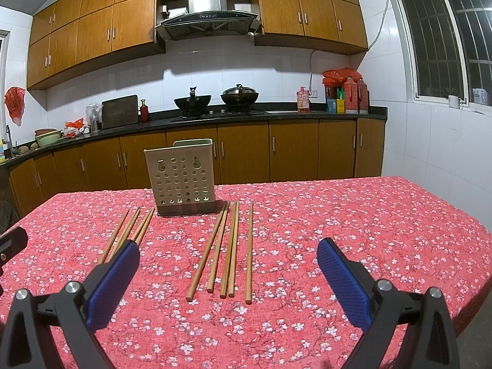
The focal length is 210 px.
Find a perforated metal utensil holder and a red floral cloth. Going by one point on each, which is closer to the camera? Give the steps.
Perforated metal utensil holder: pixel (181, 169), depth ~ 40.6 cm
Red floral cloth: pixel (277, 348), depth ~ 15.8 cm
Compare the depths: 15.8 < 40.6
Closer to the camera: red floral cloth
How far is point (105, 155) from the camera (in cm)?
149.9
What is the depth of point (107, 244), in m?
0.333
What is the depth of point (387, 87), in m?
1.430
